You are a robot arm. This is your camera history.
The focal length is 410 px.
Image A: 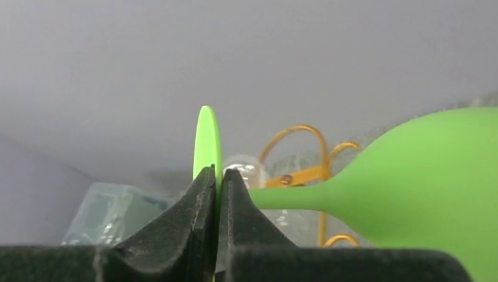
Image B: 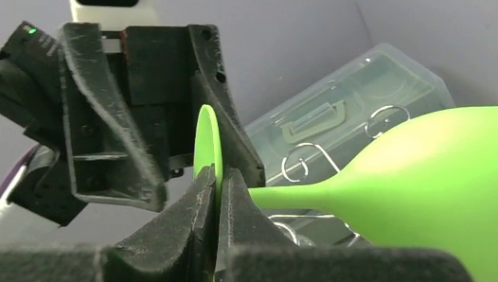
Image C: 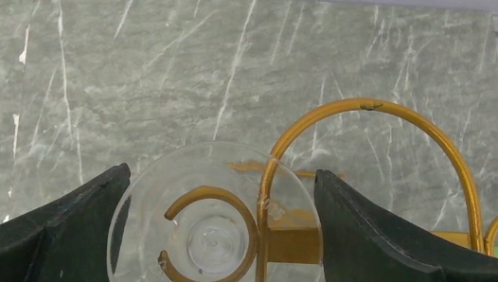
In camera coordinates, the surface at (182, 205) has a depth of 13.8 centimetres.
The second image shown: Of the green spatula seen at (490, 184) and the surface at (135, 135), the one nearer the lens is the green spatula seen at (490, 184).
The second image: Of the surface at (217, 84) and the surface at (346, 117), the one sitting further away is the surface at (346, 117).
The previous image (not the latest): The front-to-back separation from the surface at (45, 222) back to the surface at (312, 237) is 37.8 centimetres.
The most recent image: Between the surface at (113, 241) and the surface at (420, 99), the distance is 48.1 centimetres.
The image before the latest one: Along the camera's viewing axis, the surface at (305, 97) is 77.9 centimetres out.
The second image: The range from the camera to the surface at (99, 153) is 22.9 centimetres.
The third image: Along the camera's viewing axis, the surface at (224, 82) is 49.5 centimetres out.
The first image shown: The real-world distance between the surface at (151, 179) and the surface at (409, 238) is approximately 93.3 centimetres.
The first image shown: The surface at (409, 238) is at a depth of 16.2 centimetres.
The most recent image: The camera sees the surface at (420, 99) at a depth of 52.6 centimetres.
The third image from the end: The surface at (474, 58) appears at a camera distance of 58.3 centimetres.
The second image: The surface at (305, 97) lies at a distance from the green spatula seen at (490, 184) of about 63.2 centimetres.
